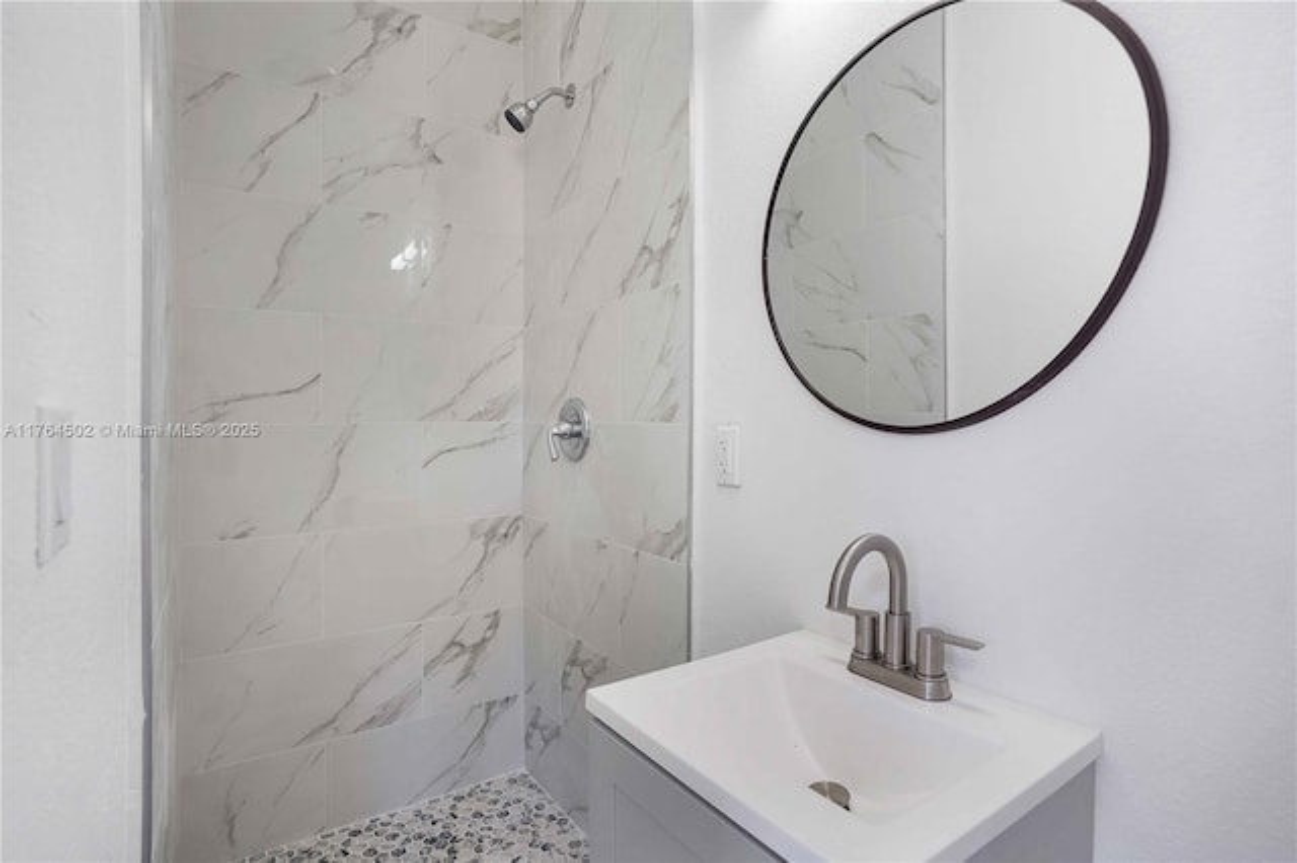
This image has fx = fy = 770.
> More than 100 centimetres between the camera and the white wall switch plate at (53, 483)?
No.
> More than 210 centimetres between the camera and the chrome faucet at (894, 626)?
No.
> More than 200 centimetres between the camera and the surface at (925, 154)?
No.
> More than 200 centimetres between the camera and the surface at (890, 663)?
No.
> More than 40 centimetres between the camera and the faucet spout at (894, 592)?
Yes.
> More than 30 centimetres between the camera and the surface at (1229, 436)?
Yes.
